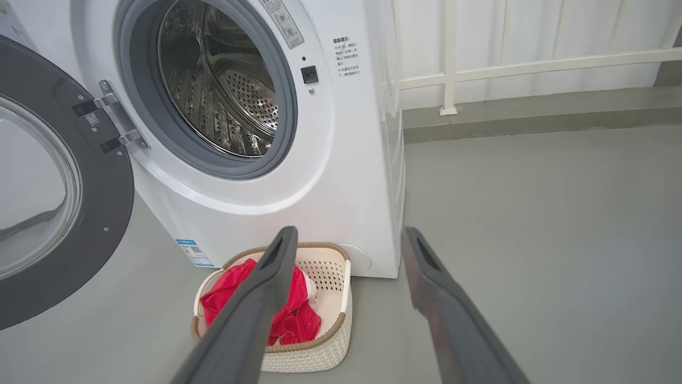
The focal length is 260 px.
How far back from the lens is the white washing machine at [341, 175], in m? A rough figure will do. approx. 0.47m
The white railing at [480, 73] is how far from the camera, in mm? approx. 1139mm
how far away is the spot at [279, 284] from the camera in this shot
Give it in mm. approx. 86mm
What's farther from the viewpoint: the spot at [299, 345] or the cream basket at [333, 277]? the cream basket at [333, 277]
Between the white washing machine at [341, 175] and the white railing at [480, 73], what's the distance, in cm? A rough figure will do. approx. 107cm
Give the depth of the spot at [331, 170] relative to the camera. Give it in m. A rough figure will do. approx. 0.47m
